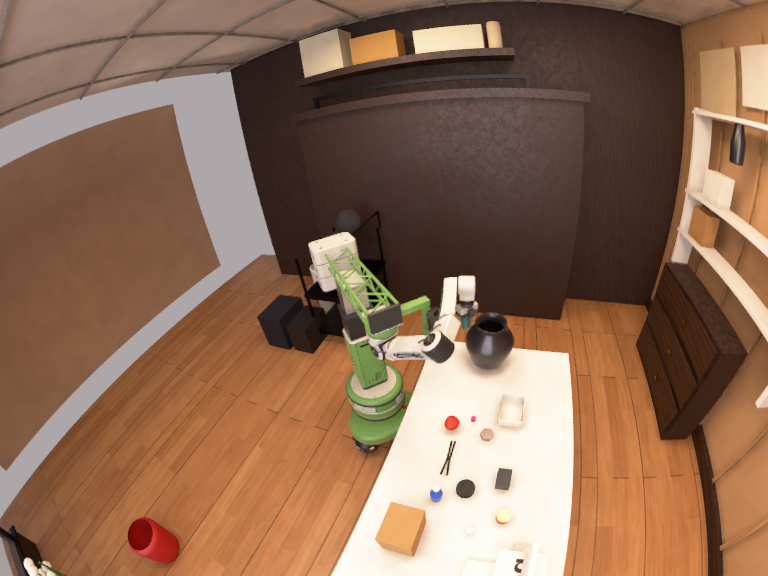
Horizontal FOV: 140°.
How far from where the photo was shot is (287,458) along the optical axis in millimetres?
2096

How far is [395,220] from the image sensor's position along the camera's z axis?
3.08m

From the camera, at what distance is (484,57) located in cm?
205.2

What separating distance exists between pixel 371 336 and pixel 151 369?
3494 mm

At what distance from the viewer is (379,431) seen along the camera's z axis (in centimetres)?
197.2

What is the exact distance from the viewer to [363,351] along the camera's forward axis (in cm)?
182.9

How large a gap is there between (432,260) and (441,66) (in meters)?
1.98

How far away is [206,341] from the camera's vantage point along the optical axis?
349.8 cm

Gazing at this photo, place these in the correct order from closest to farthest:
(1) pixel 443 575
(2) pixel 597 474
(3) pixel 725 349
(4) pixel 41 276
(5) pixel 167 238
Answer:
1. (1) pixel 443 575
2. (3) pixel 725 349
3. (2) pixel 597 474
4. (4) pixel 41 276
5. (5) pixel 167 238

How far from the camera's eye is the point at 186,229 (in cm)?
466.7

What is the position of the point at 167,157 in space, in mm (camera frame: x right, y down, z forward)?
(-3595, -2167, 4033)

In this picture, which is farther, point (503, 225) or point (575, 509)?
point (503, 225)

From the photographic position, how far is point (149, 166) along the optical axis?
3752 millimetres

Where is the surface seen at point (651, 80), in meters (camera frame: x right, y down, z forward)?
(2.487, -1.929, 1.687)

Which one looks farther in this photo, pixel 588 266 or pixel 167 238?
pixel 167 238

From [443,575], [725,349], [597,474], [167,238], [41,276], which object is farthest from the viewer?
[167,238]

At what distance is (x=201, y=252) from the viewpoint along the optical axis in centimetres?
504.2

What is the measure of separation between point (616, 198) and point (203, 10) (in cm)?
388.5

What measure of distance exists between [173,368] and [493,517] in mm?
3660

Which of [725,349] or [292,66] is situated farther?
[292,66]

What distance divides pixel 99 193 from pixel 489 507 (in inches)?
213.19

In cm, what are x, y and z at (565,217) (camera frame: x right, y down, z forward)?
(161.4, -62.7, 242.4)

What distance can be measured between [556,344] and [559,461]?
6.104 feet
